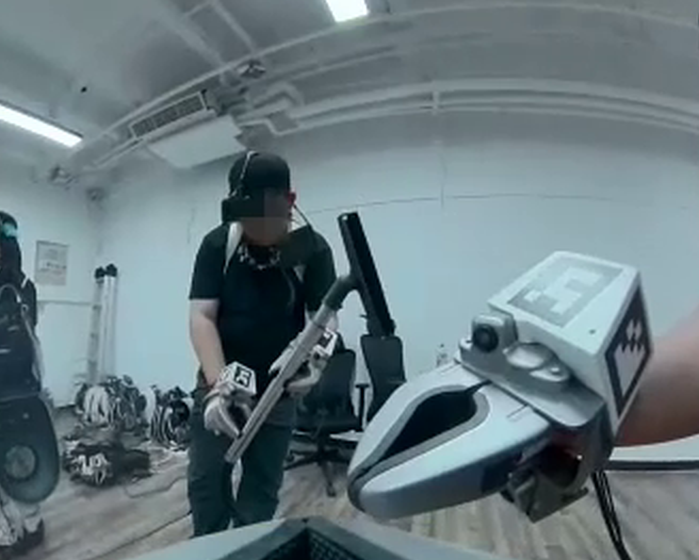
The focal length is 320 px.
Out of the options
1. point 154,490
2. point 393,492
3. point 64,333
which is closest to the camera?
point 393,492

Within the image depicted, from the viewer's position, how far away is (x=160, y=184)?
3747 mm

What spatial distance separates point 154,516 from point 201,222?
301.4 centimetres

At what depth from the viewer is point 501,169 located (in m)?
2.701

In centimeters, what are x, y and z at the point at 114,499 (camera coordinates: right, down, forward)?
(-142.3, 127.0, 131.0)

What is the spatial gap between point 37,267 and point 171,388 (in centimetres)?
240.5

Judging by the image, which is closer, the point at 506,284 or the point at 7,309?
the point at 7,309

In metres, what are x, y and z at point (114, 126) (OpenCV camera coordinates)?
(-2.154, -1.613, 2.601)

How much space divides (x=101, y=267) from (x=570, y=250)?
5318mm

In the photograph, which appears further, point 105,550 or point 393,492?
point 105,550

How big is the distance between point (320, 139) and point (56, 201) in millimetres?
3479

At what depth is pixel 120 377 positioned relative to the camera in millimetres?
3356

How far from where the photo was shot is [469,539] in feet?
4.138

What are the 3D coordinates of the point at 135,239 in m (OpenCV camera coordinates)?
(-2.739, -0.656, 3.720)

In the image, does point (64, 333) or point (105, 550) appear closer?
point (105, 550)

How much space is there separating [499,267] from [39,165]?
516.6 cm

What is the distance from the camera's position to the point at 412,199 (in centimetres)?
284.9

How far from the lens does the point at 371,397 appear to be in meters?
2.155

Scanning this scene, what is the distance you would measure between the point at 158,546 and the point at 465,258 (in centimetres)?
282.7

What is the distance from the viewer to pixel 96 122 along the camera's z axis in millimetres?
2769

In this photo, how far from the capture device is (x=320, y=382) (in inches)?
97.11

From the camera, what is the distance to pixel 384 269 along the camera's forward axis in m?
2.788

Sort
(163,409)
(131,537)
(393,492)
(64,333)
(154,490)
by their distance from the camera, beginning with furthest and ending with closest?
(64,333), (163,409), (154,490), (131,537), (393,492)
